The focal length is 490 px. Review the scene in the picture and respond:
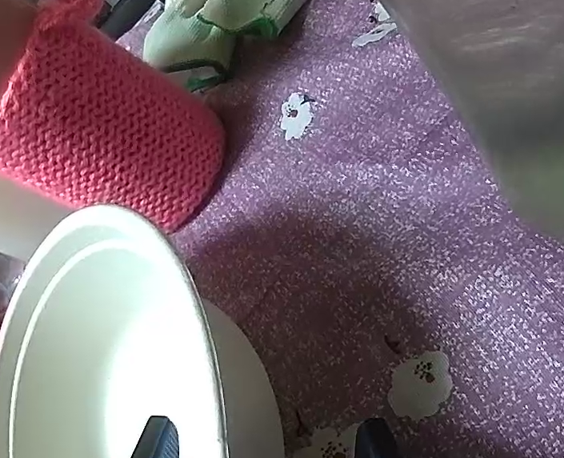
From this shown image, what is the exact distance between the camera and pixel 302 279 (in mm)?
171

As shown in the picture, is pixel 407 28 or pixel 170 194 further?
pixel 170 194

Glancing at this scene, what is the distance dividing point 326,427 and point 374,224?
67 millimetres

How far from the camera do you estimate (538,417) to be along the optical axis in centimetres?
10.3

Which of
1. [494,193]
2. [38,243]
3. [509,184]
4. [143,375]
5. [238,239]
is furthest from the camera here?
[38,243]

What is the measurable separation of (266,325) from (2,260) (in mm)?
251

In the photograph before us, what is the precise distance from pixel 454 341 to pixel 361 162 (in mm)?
76

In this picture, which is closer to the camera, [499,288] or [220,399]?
[220,399]

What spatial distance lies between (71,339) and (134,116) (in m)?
0.094

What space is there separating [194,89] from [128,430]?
0.617ft

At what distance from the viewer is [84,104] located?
0.180 metres

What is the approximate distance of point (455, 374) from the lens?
0.401 feet

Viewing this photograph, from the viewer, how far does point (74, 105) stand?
0.177m

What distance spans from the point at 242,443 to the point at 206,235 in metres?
0.120

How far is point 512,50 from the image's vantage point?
0.072 meters

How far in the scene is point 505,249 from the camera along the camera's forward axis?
12.8 centimetres

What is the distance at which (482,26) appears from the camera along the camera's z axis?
7.1cm

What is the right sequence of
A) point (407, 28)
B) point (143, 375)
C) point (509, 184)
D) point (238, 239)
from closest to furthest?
1. point (407, 28)
2. point (509, 184)
3. point (143, 375)
4. point (238, 239)

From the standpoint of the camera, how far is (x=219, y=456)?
0.287ft

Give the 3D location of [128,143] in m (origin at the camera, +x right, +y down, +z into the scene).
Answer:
(-0.063, -0.037, 0.196)

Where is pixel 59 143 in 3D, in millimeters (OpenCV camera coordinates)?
(-87, -37, 181)

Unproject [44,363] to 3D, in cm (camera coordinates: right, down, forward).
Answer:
(-9.5, 5.1, 17.6)
